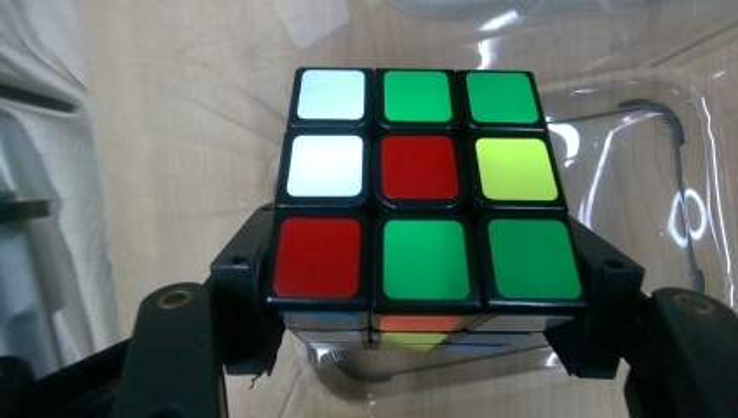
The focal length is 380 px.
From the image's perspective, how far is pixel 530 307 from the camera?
0.068m

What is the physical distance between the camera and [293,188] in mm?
79

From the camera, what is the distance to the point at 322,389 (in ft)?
0.591

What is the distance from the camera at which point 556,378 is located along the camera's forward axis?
178 millimetres

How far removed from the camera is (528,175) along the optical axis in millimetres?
81

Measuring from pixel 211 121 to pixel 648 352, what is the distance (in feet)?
0.566

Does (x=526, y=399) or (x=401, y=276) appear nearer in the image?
(x=401, y=276)

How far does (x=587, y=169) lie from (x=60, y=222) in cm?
24.9

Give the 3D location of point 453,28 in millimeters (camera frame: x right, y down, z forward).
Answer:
(37, -79, 165)

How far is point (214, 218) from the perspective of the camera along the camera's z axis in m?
0.175

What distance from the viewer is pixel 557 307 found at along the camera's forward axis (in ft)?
0.223

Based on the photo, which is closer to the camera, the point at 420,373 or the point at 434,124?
the point at 434,124

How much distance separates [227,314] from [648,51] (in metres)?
0.198

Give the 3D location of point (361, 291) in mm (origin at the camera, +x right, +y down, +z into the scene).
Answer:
(-1, 15, 69)

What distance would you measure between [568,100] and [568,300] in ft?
0.423

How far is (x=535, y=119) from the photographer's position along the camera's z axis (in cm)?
8.8
